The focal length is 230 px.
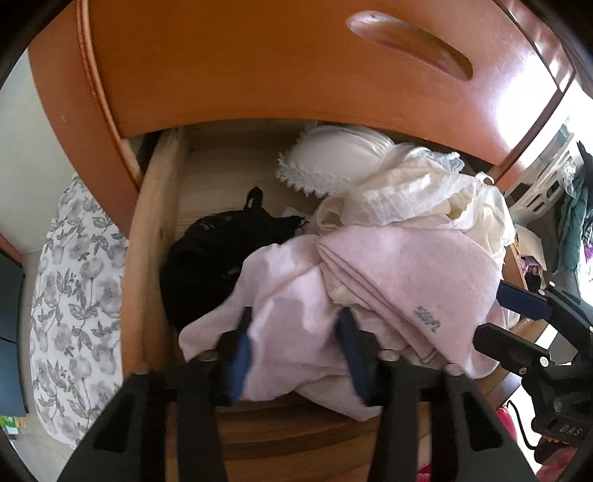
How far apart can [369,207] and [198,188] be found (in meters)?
0.18

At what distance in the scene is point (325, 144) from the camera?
6.51 inches

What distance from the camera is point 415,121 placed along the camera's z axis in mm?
127

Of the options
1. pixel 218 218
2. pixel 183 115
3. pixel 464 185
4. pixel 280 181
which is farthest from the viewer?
pixel 280 181

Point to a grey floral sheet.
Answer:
[73, 278]

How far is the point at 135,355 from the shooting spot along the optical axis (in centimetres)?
9.2

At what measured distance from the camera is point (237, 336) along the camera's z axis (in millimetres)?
90

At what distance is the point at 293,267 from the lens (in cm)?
12.5

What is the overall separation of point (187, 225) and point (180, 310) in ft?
0.29

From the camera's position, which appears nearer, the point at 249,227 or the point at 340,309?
the point at 340,309

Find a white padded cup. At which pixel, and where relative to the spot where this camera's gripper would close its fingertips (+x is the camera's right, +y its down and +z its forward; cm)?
(333, 156), offset (3.0, -11.0, 3.1)

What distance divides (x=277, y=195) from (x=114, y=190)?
15.8 centimetres

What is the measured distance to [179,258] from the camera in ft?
0.49

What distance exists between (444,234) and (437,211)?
17 millimetres

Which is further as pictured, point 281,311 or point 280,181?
point 280,181

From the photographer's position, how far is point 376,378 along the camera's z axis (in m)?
0.07

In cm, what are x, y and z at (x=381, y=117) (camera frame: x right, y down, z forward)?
(5.8, -9.3, 12.6)

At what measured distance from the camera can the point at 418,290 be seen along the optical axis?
0.12 metres

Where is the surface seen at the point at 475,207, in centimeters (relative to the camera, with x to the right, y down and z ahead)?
(13.7, -3.7, 13.1)
